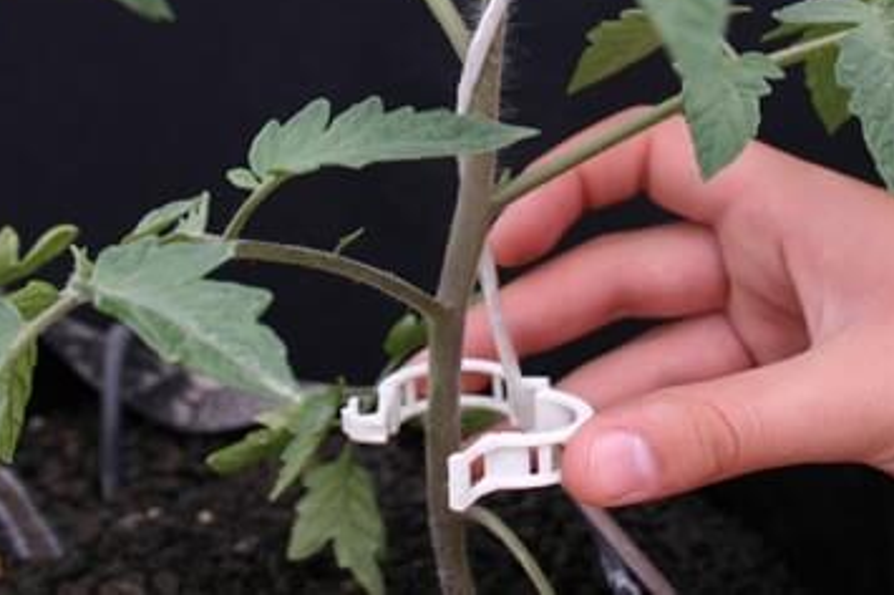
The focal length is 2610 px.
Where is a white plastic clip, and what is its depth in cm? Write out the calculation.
Pixel: (487, 450)
Opposite edges: (341, 412), (565, 444)
Span in the image = sqrt((565 - 341)^2 + (444 - 412)^2) = 226 px
Actual span ≈ 4.2 cm
Distance = focal length * actual span / span in the image = 2610 * 4.2 / 226 = 48.5 cm
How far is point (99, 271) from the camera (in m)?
0.413
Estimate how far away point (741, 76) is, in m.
0.447
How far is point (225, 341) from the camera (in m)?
0.394
